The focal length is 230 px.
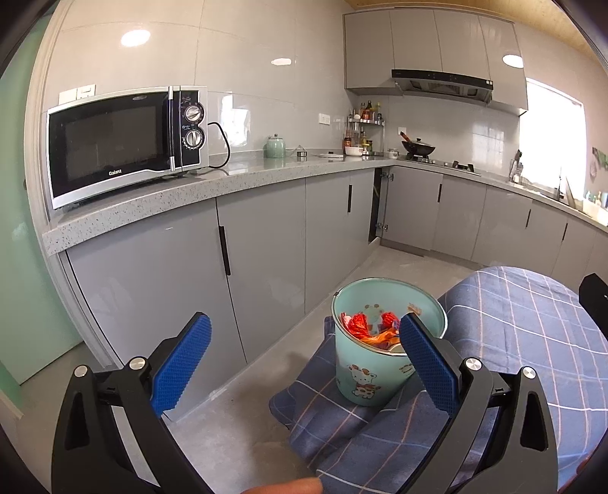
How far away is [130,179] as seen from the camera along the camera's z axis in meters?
0.45

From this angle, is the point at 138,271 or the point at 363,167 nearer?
the point at 138,271

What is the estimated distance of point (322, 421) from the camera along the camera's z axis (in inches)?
16.33

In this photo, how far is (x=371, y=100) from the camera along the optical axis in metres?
2.08

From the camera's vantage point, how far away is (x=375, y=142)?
226.0cm

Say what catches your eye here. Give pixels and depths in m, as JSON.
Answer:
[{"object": "spice rack", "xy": [364, 129], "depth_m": 2.265}, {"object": "small mint-green bin", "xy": [364, 364], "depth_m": 0.354}, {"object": "wok", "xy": [418, 146], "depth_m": 1.709}, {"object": "green jar", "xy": [275, 146], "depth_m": 1.310}]

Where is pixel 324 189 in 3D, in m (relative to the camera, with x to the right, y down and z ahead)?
(0.087, -0.263, 0.983)

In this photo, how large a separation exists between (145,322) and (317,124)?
1832 mm

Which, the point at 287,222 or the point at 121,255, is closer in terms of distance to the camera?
the point at 121,255

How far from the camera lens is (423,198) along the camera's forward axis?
5.618 feet

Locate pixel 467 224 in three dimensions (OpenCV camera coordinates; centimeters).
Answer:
(131.6, -21.2, 155.7)

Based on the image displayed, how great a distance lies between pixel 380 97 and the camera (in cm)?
202.1

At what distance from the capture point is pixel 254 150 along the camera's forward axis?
1.32 metres

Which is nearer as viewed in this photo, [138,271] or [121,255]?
[121,255]

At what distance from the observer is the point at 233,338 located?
75.7 centimetres

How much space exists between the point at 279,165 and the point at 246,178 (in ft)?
0.70

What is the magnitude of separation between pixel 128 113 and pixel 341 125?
79.99 inches

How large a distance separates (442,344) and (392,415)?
1.045 feet
